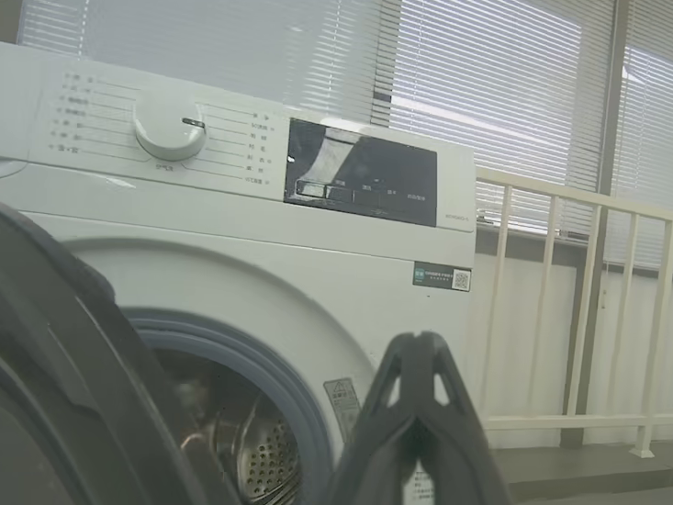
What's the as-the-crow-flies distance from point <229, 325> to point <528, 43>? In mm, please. About 1465 millimeters
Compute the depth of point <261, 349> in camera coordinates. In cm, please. About 43.2 centimeters
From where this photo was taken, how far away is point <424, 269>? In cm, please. About 44.2 centimeters
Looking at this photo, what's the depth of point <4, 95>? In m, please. About 0.392 meters
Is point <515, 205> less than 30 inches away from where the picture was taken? Nope
